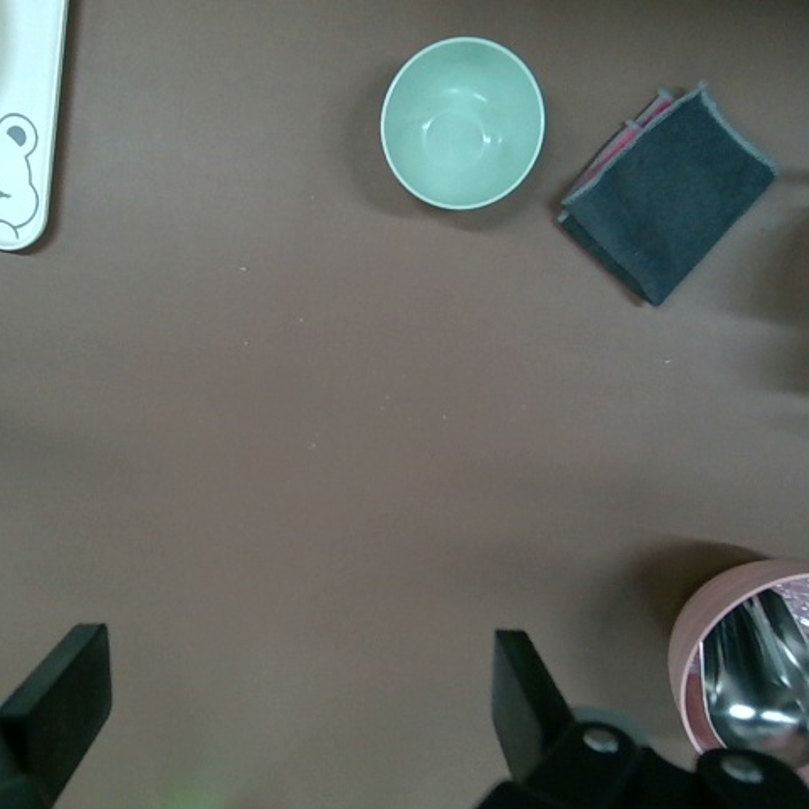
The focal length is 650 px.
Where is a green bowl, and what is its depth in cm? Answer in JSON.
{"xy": [460, 122], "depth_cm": 51.9}
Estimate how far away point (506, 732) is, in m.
0.136
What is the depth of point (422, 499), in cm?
58.9
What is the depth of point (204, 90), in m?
0.529
